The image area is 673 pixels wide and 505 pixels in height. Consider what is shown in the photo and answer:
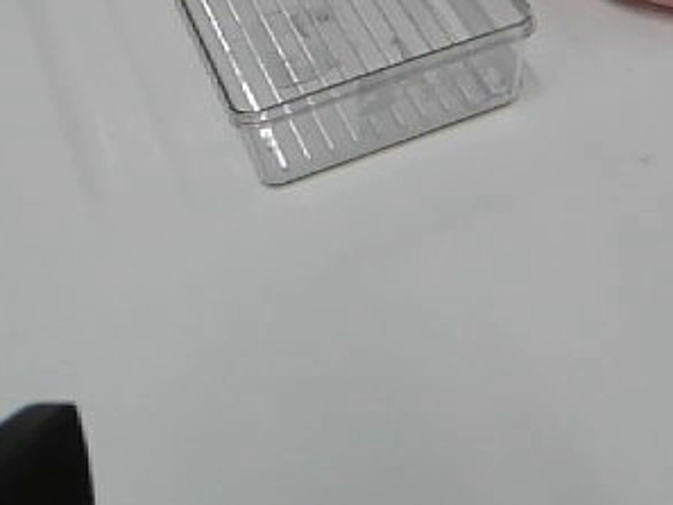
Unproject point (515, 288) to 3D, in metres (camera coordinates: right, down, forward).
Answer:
(0.070, 0.014, 0.433)

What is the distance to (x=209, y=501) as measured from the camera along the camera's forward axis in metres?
0.395

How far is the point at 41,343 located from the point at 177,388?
0.193 feet

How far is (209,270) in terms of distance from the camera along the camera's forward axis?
45.5 centimetres

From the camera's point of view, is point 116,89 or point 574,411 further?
point 116,89

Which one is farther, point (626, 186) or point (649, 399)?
point (626, 186)

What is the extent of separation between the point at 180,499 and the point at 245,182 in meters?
0.143

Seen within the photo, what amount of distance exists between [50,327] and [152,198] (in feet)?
0.229

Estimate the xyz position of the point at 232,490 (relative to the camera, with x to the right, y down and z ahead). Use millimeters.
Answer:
(-35, 81, 396)

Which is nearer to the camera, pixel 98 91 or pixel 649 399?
pixel 649 399

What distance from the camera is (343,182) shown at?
476mm

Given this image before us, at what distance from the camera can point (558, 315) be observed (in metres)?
0.423

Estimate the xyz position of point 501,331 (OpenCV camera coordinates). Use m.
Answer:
(0.063, 0.030, 0.422)

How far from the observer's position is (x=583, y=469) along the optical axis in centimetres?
38.4

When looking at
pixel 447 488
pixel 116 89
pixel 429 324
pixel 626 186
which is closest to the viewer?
pixel 447 488

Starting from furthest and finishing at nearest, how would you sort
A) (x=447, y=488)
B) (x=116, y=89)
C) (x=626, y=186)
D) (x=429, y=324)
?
(x=116, y=89) > (x=626, y=186) > (x=429, y=324) > (x=447, y=488)

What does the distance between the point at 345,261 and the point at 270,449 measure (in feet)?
0.276

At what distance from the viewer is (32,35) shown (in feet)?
1.816

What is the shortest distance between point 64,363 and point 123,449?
0.046 meters

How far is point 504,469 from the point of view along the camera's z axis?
38.8cm

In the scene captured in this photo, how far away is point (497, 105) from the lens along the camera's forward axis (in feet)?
1.610

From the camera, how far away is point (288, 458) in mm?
401

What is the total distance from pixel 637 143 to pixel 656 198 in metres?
0.031
